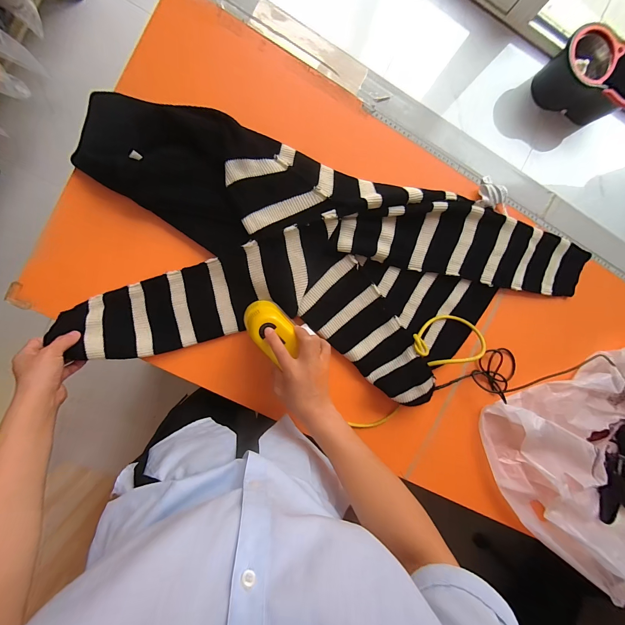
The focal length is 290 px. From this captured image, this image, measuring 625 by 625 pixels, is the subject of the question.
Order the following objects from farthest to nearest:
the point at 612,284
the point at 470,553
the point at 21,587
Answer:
the point at 470,553, the point at 612,284, the point at 21,587

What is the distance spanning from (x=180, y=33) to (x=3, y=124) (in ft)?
3.752

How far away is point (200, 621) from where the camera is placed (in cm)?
18.8

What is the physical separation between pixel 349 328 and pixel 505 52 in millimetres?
1745

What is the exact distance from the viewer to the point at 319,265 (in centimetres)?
52.0

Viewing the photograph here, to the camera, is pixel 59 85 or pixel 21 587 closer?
pixel 21 587

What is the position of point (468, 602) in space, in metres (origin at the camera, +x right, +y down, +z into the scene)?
(0.146, 0.272, 0.273)

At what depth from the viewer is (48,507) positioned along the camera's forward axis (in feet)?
3.302

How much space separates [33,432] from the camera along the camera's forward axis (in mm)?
362

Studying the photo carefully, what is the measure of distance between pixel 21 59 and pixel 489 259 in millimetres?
1621

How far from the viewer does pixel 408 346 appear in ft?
1.797

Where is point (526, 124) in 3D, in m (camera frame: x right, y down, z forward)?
(1.083, -0.949, 1.468)

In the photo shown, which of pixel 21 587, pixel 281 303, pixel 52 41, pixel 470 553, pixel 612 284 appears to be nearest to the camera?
pixel 21 587

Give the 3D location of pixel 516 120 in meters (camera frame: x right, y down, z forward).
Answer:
(1.050, -0.985, 1.494)

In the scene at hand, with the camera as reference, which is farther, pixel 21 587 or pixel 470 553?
pixel 470 553

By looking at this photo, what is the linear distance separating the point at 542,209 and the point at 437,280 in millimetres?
265

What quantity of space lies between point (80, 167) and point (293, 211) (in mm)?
353

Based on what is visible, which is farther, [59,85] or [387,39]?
[387,39]

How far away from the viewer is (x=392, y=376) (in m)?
0.538

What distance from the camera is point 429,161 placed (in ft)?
1.808

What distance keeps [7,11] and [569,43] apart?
6.704 feet

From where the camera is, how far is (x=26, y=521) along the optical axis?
1.029ft

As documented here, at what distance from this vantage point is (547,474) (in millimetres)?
618
